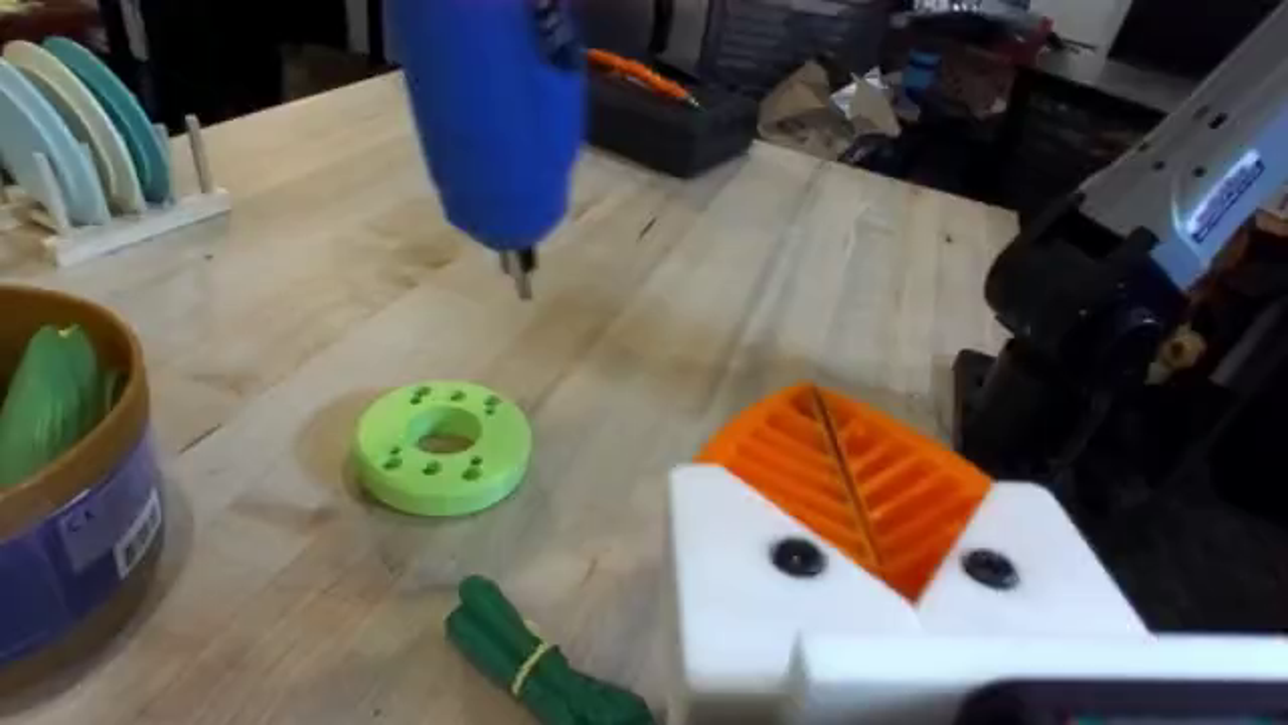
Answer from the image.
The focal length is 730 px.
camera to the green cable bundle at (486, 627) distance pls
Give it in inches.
approx. 11.8 in

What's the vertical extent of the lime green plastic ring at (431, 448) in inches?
approx. 0.8 in

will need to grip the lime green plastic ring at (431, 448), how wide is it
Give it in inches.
approx. 3.4 in

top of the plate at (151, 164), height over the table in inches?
approx. 4.8 in

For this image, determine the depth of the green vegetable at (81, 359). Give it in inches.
approx. 10.8 in

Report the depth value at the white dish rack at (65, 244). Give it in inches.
approx. 19.0 in

